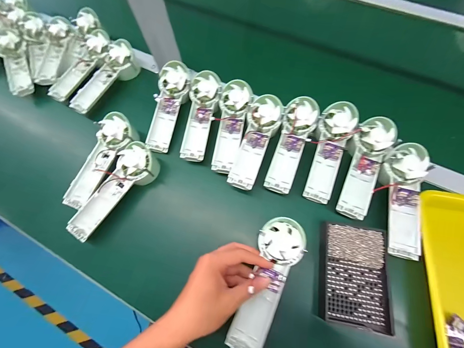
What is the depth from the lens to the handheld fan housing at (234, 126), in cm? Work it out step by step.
Edge pixels: (241, 79), (216, 172)
Real size across the line of sight ≈ 17.6 cm
Apparent size = √((241 - 216)² + (172 - 79)²) = 96 px
Focal length ≈ 200 px
Distance = focal length · real size / apparent size = 200 · 17.6 / 96 = 36.7 cm
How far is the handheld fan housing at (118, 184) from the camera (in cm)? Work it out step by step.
Edge pixels: (66, 229), (151, 151)
Real size across the line of sight ≈ 19.5 cm
Apparent size = √((151 - 66)² + (229 - 151)²) = 115 px
Distance = focal length · real size / apparent size = 200 · 19.5 / 115 = 33.9 cm
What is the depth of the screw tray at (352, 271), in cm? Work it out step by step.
Edge pixels: (356, 227), (356, 326)
Real size across the line of sight ≈ 14.6 cm
Apparent size = 326 - 227 = 99 px
Distance = focal length · real size / apparent size = 200 · 14.6 / 99 = 29.5 cm
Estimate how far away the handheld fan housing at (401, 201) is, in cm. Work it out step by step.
Edge pixels: (408, 142), (394, 256)
Real size across the line of sight ≈ 17.7 cm
Apparent size = √((408 - 394)² + (256 - 142)²) = 115 px
Distance = focal length · real size / apparent size = 200 · 17.7 / 115 = 30.8 cm
